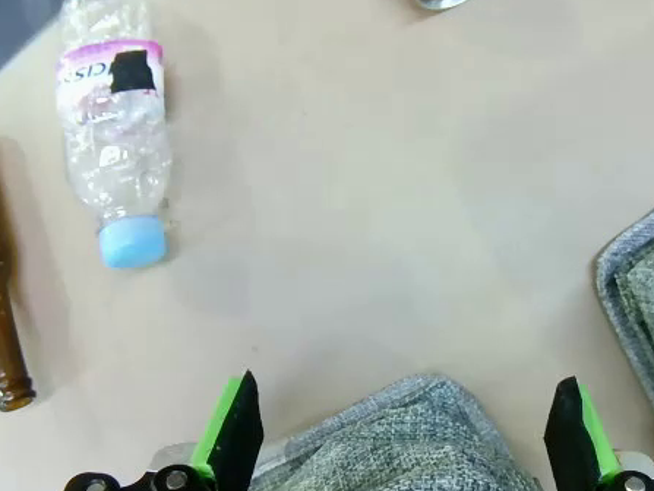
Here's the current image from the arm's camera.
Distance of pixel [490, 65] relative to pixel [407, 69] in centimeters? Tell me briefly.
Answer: The Euclidean distance from pixel [407, 69] to pixel [490, 65] measures 3.7 centimetres.
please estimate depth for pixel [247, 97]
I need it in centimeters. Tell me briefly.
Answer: Pixel [247, 97] appears at a camera distance of 23.2 centimetres.
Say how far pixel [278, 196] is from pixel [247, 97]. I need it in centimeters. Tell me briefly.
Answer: From pixel [278, 196] to pixel [247, 97] it is 4.9 centimetres.
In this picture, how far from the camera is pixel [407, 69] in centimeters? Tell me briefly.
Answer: The distance between the lens and pixel [407, 69] is 22.2 centimetres.
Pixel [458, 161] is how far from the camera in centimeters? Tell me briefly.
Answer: Looking through the camera, pixel [458, 161] is about 21.5 centimetres away.
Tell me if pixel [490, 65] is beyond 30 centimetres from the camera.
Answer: no
